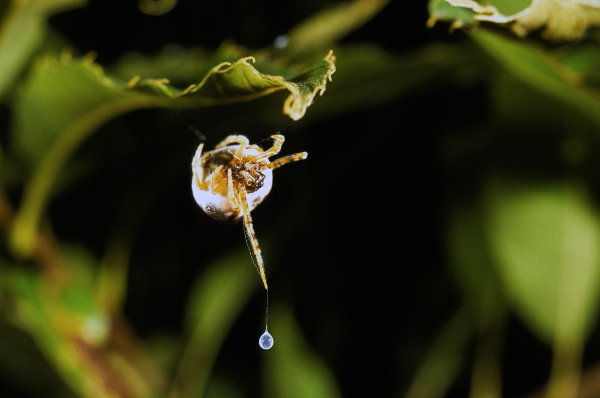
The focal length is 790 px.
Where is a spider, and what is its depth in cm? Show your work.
Pixel: (237, 182)
Endpoints: (239, 135), (264, 287)
Size in the image = sqrt((264 - 239)**2 + (287 - 135)**2) = 154 px
Real size ~ 2.1 cm
Distance = focal length * real size / size in the image = 790 * 2.1 / 154 = 10.8 cm
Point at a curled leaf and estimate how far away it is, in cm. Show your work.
Pixel: (104, 99)
Endpoints: (15, 142), (332, 53)
Size in the image = sqrt((332 - 15)**2 + (142 - 53)**2) = 329 px
Real size ~ 5.1 cm
Distance = focal length * real size / size in the image = 790 * 5.1 / 329 = 12.2 cm
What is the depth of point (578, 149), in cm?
14.7
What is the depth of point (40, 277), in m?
0.15
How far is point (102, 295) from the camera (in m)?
0.15
